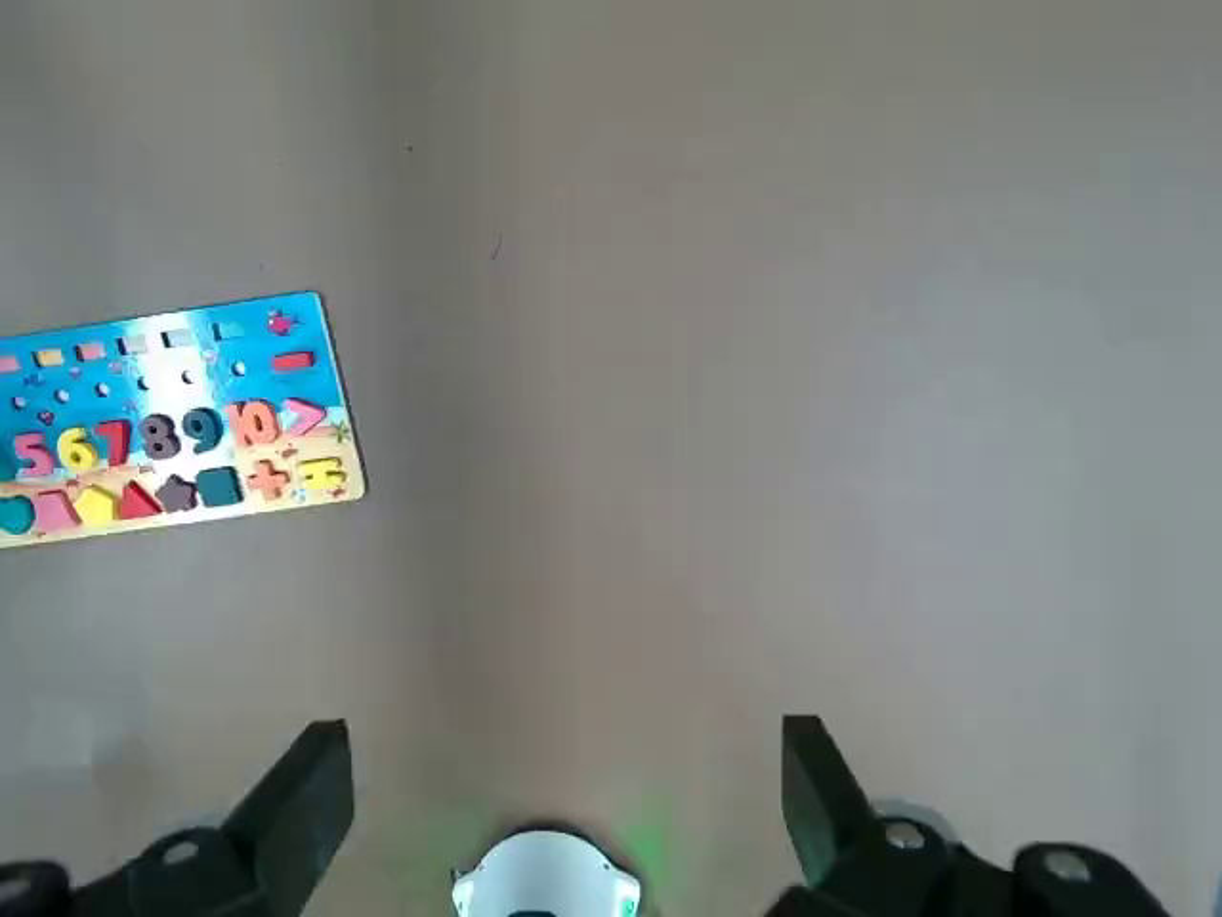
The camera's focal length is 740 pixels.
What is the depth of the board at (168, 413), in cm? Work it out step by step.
Physical size ≈ 17.9 cm
Opposite edges: (154, 315), (184, 523)
Apparent size = sqrt((184 - 154)^2 + (523 - 315)^2) = 210 px
Depth = focal length * physical size / apparent size = 740 * 17.9 / 210 = 63.1 cm
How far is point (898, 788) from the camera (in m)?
0.711
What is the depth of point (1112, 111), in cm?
55.6
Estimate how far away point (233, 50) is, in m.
0.553
